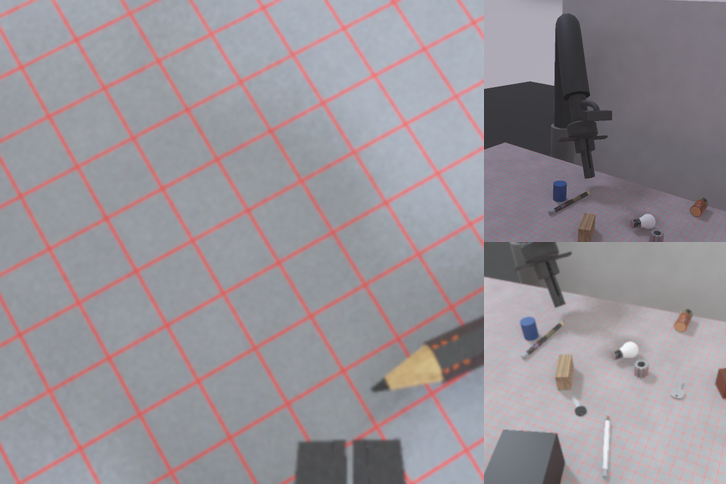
From the viewpoint of this photo, the point at 51,166 is 7.6 inches away.
The point at 105,430 is at a depth of 6.9 inches.
The camera's distance to the point at 5,334 comes out to 7.2 inches.
The point at 172,49 has a depth from the camera of 7.8 inches.
From the lens, the point at 446,192 is about 7.3 inches away.
The camera's distance to the point at 378,83 comes out to 7.6 inches.
The camera sees the point at 378,160 at a depth of 7.4 inches.
